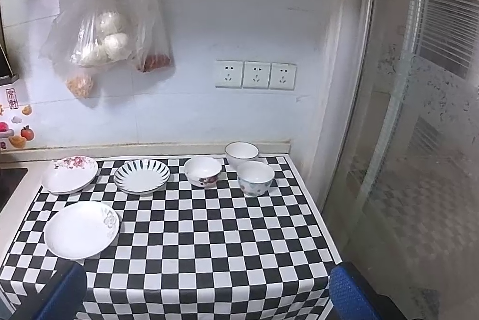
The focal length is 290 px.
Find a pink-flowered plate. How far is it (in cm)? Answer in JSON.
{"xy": [70, 174], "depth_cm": 85.1}
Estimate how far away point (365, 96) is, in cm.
67.0
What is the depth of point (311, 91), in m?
0.78
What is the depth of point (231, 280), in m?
0.58
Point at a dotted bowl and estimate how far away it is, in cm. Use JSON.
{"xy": [255, 178], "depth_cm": 82.1}
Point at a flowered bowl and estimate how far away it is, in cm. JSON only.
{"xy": [202, 171], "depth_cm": 86.8}
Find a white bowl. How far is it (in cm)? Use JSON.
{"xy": [242, 154], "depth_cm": 89.9}
